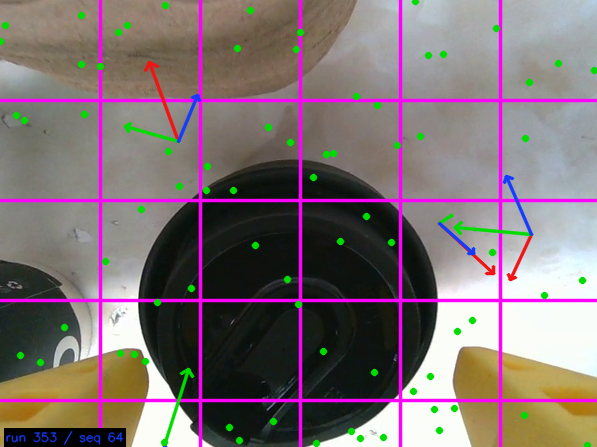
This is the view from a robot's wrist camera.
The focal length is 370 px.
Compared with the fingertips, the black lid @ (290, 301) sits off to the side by 0.3 cm to the left.
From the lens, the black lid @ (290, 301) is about 9.5 cm away.
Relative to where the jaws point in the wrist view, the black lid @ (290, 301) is 1.4 cm up.
